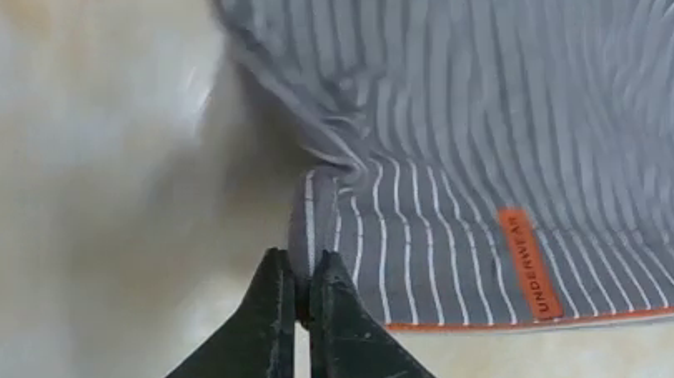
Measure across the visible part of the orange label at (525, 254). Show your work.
Real span ≈ 3.2 cm
Endpoints: (509, 209), (549, 320)
Apparent span = √((549 - 509)² + (320 - 209)²) = 118 px
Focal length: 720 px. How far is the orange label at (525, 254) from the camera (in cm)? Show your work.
Depth = focal length · real span / apparent span = 720 · 3.2 / 118 = 19.5 cm
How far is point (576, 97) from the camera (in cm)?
20.8
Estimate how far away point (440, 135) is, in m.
0.187
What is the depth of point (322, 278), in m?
0.124
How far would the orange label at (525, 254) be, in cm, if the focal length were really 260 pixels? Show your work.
Depth = focal length · real span / apparent span = 260 · 3.2 / 118 = 7.1 cm
